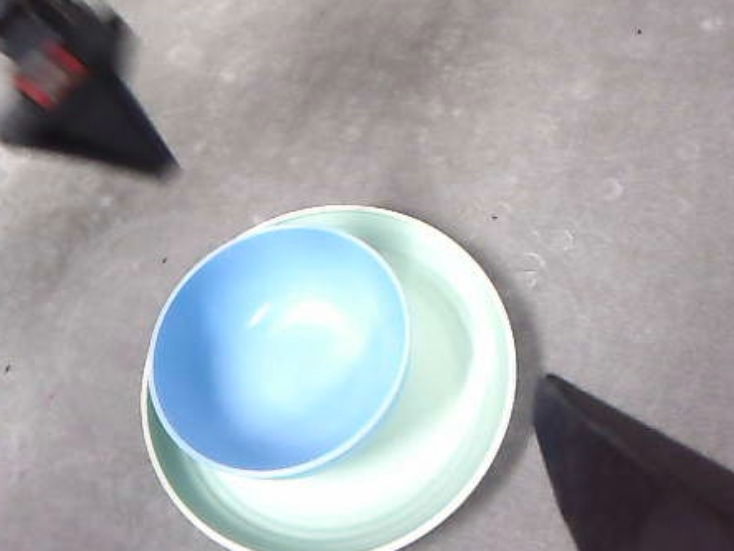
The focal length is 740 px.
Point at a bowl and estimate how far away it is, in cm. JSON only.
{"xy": [278, 346], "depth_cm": 42.5}
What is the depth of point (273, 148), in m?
0.513
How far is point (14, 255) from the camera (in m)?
0.531
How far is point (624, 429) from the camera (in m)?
0.100
